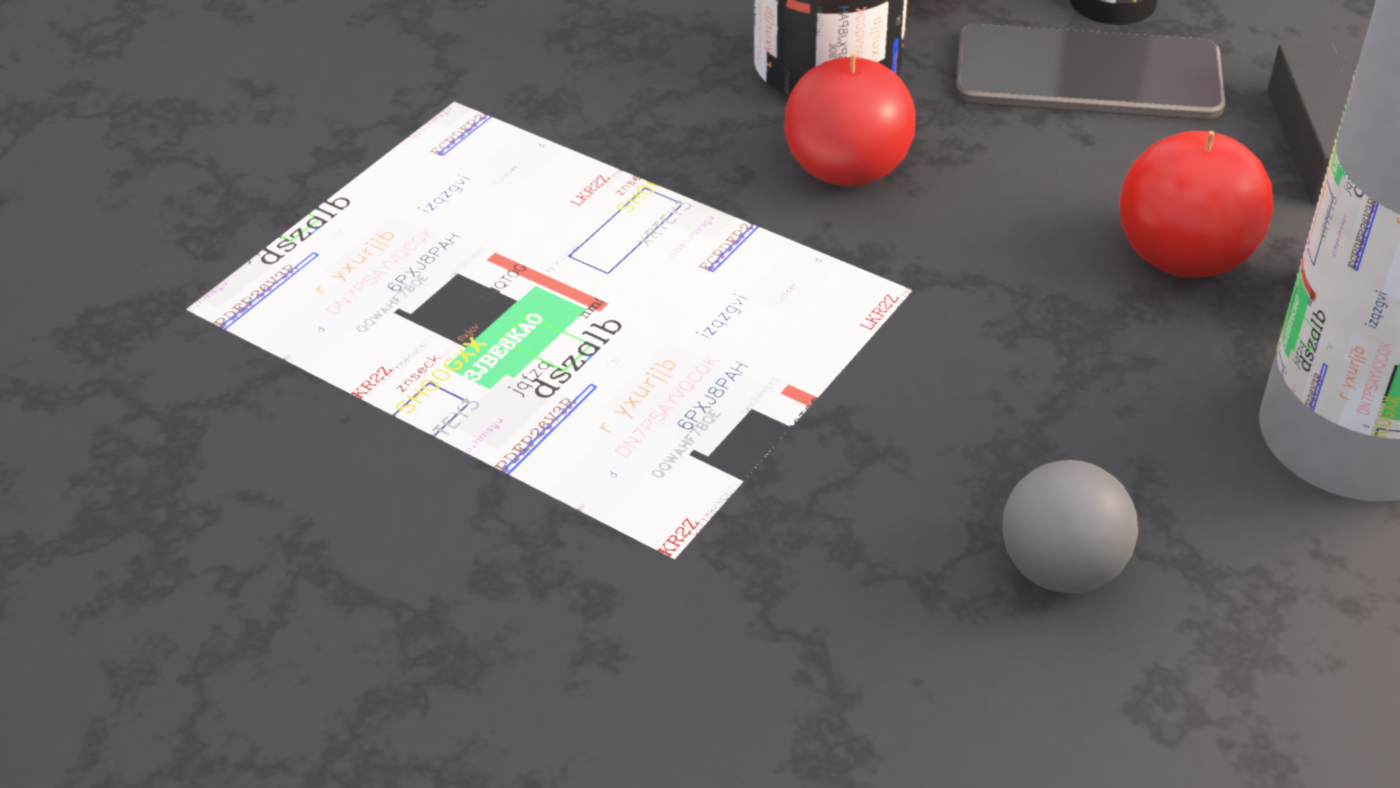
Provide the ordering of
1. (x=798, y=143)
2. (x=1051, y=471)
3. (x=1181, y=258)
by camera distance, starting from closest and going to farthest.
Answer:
(x=1051, y=471) → (x=1181, y=258) → (x=798, y=143)

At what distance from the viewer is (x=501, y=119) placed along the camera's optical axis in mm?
1022

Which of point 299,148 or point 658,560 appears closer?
point 658,560

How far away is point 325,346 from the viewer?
2.922ft

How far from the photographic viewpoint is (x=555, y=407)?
85.8 cm

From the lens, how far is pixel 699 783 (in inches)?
27.93

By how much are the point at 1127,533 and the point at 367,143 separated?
0.49m

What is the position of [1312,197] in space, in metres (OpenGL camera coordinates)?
(0.321, 0.103, -0.953)

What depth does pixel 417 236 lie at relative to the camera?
0.95 meters

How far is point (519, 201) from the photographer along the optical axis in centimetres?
96.9

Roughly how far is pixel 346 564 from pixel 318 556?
0.54 inches

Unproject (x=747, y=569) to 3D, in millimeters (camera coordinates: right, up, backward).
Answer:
(21, -76, -786)

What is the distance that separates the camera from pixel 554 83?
41.18 inches

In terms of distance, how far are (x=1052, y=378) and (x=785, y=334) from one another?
0.13 meters

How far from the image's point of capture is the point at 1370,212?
2.353 feet

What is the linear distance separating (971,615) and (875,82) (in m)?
0.31

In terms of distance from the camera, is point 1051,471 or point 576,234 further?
point 576,234
